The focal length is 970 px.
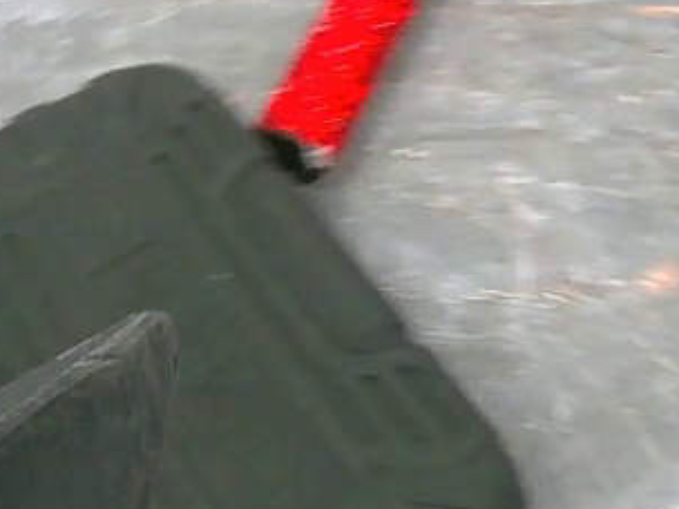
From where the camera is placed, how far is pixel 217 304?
1.145 feet

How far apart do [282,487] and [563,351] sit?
0.487 ft

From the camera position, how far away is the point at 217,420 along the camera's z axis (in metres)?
0.325

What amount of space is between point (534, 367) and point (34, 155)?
0.707 feet

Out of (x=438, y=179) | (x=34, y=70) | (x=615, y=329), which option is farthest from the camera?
(x=34, y=70)

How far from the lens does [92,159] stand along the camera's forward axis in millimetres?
382

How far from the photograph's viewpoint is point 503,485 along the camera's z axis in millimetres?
313

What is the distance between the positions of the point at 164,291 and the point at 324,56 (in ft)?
0.490

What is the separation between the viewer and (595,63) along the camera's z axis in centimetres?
48.5

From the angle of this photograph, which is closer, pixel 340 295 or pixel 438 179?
pixel 340 295

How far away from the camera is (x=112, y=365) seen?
12.8 cm

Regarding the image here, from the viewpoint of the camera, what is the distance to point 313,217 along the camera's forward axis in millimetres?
368

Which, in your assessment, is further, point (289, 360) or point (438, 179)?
point (438, 179)

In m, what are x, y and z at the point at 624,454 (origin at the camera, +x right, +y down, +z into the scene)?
(0.115, 0.080, 0.379)

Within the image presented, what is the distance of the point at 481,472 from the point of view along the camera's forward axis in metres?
0.311

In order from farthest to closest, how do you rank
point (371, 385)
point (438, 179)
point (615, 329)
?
point (438, 179) → point (615, 329) → point (371, 385)

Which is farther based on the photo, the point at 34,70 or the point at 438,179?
the point at 34,70

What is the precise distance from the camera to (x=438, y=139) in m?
0.462

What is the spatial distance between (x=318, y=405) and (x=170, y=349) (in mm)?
175

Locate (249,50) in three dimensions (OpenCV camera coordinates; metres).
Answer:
(-0.044, -0.103, 0.493)

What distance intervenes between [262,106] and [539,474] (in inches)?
8.64

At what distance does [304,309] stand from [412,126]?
0.154m

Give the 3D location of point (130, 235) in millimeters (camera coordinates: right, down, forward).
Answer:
(-74, -7, 365)
